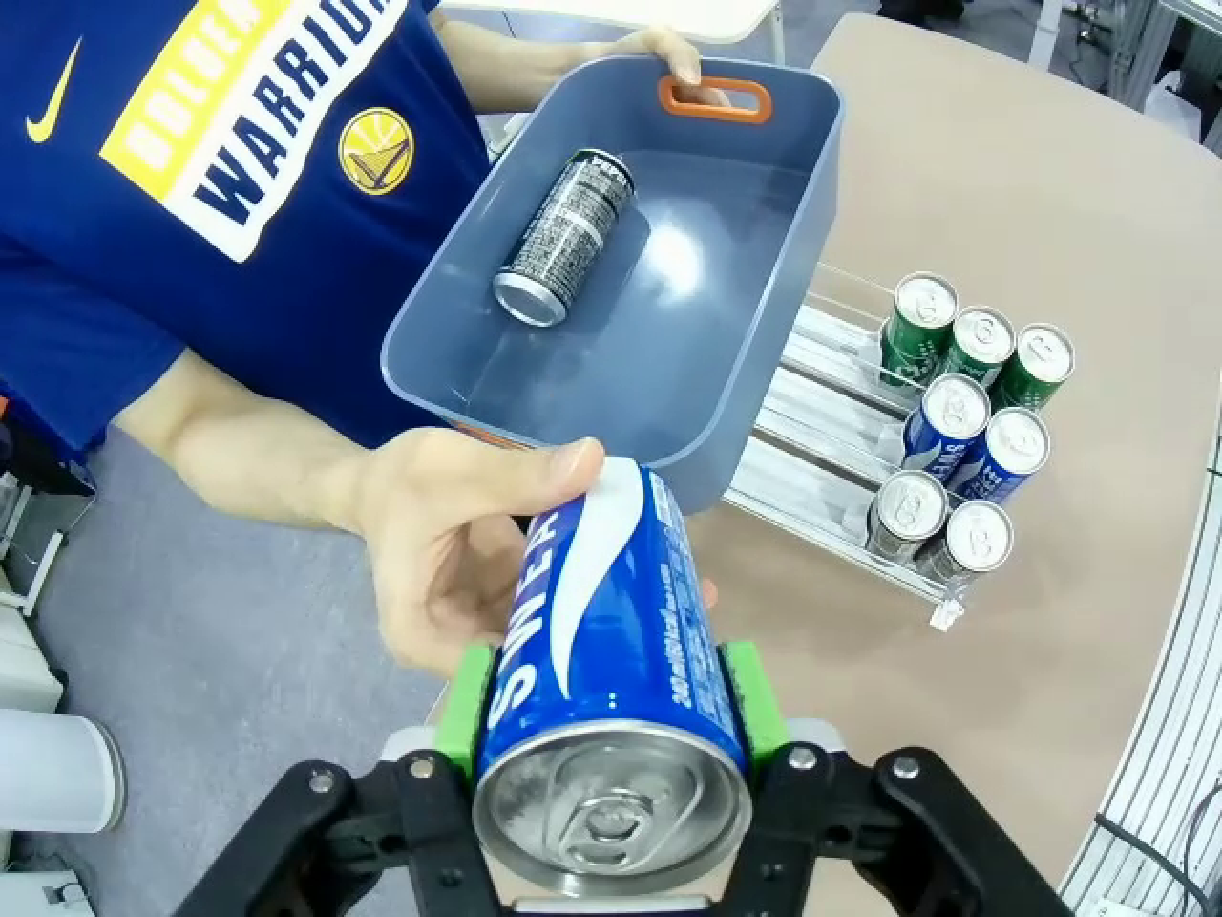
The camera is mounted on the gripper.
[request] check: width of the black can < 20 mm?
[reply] no
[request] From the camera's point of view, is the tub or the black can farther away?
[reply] black can
